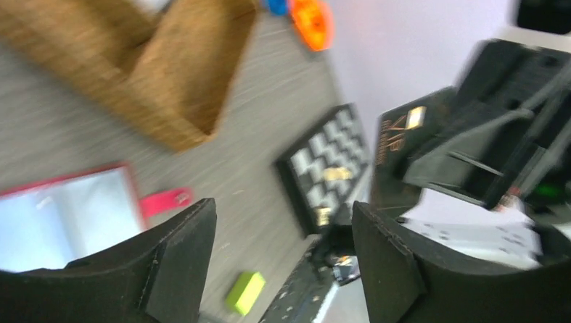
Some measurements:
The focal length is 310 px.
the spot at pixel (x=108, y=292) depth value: 61 millimetres
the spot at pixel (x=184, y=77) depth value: 399 millimetres
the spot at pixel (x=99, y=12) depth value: 308 millimetres
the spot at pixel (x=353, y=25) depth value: 724 millimetres
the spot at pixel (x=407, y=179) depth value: 169 millimetres
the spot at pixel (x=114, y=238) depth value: 302 millimetres
